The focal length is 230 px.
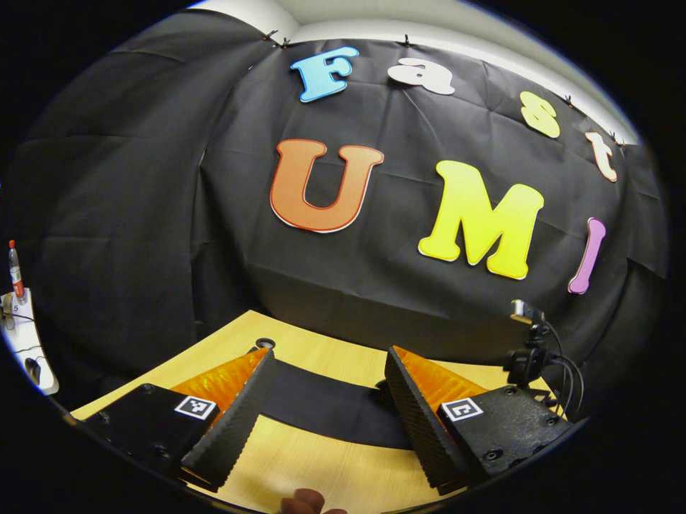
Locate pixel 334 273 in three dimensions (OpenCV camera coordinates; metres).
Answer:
(-0.022, 0.052, 0.623)

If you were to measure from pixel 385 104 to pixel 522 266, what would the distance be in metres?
0.698

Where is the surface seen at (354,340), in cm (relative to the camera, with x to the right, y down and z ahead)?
(3.7, 28.8, 65.0)

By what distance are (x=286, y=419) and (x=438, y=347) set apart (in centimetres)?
49.4

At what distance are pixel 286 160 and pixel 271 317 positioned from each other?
22.44 inches

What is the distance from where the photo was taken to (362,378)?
0.491 metres

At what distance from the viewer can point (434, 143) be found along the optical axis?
1.784ft

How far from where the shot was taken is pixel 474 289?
1.778ft

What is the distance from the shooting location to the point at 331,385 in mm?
438

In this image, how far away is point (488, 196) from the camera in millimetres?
517

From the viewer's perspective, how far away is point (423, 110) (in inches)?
21.42

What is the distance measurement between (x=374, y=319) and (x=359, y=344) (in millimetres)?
117

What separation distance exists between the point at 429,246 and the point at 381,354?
0.380m

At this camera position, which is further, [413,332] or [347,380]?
[413,332]

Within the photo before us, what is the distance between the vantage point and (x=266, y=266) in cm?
65.3

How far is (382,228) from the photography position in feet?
1.939

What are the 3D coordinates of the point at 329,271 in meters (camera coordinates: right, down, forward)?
(-0.038, 0.046, 0.625)

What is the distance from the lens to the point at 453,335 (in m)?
0.583

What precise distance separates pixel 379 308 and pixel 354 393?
269mm

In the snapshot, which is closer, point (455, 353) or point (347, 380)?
point (347, 380)
